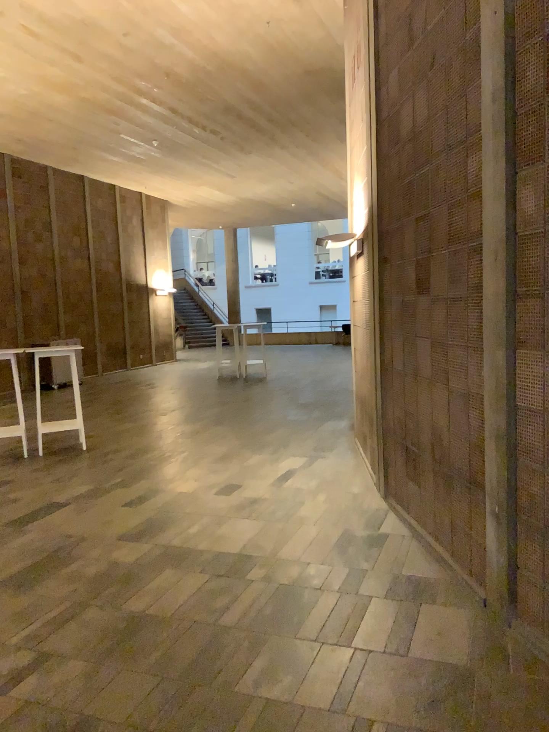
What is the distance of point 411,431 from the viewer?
13.3 ft

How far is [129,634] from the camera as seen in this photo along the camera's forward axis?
9.57 ft

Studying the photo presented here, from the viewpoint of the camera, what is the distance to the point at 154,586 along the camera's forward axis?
341 centimetres

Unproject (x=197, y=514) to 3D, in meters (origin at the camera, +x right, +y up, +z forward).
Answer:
(-0.58, -1.12, 4.52)

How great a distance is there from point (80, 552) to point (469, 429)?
2538mm

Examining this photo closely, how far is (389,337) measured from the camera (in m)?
4.50

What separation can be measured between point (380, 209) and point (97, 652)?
11.0 feet

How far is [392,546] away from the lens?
386 cm

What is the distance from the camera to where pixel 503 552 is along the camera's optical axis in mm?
2857

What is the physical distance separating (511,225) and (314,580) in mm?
2137

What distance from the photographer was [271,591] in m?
3.31

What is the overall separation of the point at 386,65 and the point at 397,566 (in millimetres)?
3298

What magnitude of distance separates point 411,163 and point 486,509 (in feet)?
7.03

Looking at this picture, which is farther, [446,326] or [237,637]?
[446,326]

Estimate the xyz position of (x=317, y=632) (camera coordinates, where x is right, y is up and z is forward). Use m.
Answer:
(0.20, -1.27, 2.89)

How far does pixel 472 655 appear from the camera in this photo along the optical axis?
265 centimetres

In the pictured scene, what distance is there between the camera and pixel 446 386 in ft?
11.3

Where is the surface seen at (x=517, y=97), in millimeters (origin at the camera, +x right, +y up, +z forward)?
(1014, 1117, 2557)

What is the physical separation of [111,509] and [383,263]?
2788 millimetres

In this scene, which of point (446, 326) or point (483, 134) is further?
point (446, 326)
